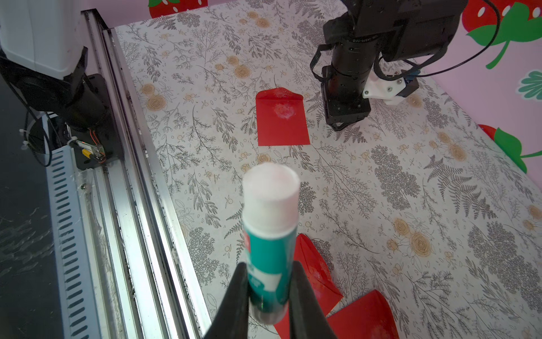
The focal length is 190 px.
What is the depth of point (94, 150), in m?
0.306
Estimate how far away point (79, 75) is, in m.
0.277
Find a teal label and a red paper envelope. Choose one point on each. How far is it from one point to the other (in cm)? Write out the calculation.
Teal label: at (275, 259), depth: about 6.7 cm
Red paper envelope: at (281, 119), depth: about 39.7 cm
Gap across the image: about 12.6 cm
Depth gap = 39.7 - 6.7 = 33.0 cm
Straight-line distance = sqrt(gap across the image^2 + depth gap^2) = sqrt(12.6^2 + 33.0^2) = 35.3 cm
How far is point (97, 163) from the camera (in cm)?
31.6
